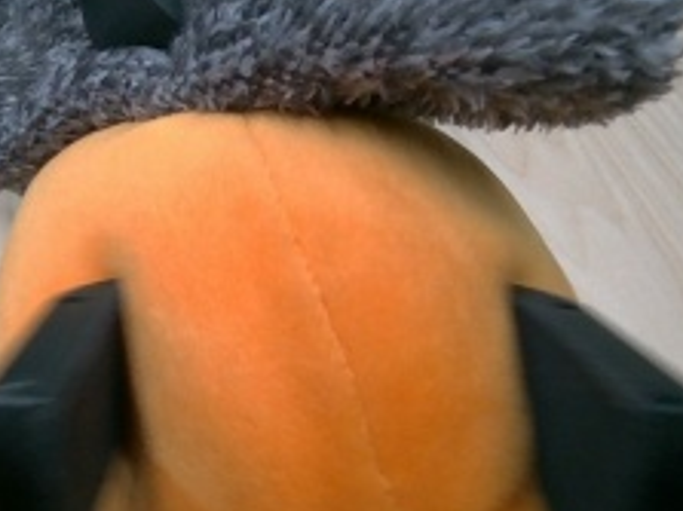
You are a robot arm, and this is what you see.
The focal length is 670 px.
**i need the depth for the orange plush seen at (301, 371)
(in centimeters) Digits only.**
7.6

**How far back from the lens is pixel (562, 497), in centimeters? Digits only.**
8.1

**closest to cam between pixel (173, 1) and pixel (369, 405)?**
pixel (369, 405)

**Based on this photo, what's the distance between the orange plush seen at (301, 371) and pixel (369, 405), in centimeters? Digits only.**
0.9

